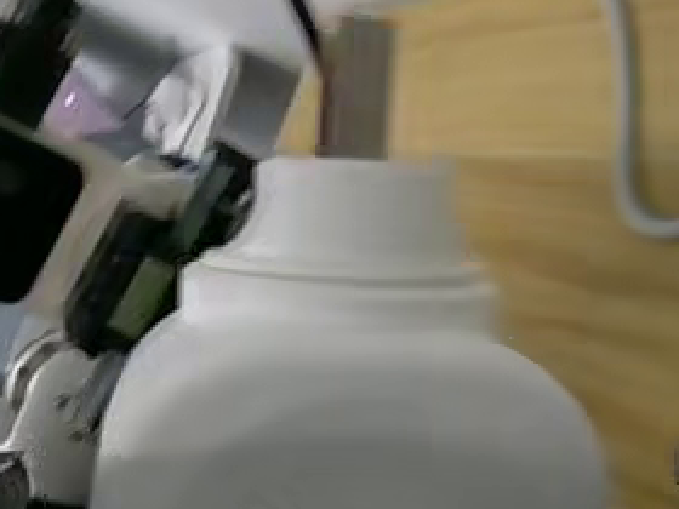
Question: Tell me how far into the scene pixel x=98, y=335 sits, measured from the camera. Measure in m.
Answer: 0.214 m

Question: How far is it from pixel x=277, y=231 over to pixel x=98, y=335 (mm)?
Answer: 116 mm

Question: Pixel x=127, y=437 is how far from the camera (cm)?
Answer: 9.6 cm

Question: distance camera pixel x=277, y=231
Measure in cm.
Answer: 11.1 cm

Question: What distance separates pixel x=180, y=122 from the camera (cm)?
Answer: 105.2 cm

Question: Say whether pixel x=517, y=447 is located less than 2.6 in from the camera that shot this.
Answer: no

